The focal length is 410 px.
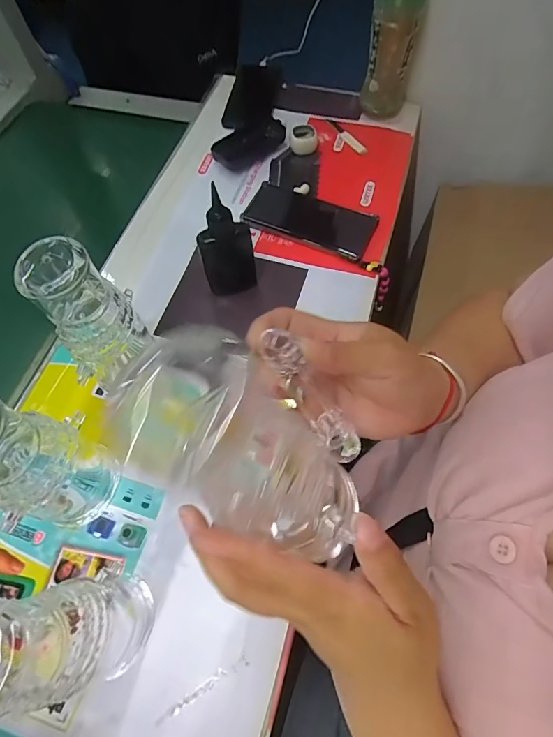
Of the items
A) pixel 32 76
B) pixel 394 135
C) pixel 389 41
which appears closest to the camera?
pixel 389 41

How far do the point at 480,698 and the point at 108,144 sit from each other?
86.6cm

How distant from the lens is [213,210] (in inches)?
15.50

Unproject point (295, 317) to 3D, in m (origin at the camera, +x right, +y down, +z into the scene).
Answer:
(0.012, -0.031, 0.255)

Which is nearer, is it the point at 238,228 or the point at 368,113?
the point at 238,228

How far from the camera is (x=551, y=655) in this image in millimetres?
196

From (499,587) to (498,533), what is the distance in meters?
0.028

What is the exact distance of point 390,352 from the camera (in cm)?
24.3

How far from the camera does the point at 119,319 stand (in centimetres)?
35.7

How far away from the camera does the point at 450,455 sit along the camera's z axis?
29.7 centimetres

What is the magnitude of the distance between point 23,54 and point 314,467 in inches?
33.96

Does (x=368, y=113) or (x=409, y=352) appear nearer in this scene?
(x=409, y=352)

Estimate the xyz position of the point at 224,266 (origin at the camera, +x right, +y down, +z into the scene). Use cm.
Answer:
(-5.7, -11.2, 45.3)

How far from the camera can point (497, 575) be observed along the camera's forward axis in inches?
9.15

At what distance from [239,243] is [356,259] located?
15.4 centimetres

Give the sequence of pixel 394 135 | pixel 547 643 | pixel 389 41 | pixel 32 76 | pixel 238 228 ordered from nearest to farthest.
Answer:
pixel 547 643 < pixel 238 228 < pixel 389 41 < pixel 394 135 < pixel 32 76

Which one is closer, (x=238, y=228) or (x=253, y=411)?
(x=253, y=411)

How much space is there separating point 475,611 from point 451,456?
0.316 feet

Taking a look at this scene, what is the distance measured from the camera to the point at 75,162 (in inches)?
29.69

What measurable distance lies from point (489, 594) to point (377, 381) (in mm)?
134

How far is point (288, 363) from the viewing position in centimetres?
23.0

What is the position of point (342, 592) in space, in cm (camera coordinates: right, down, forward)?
(3.2, 10.8, 19.8)

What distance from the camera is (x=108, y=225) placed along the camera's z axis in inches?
33.14
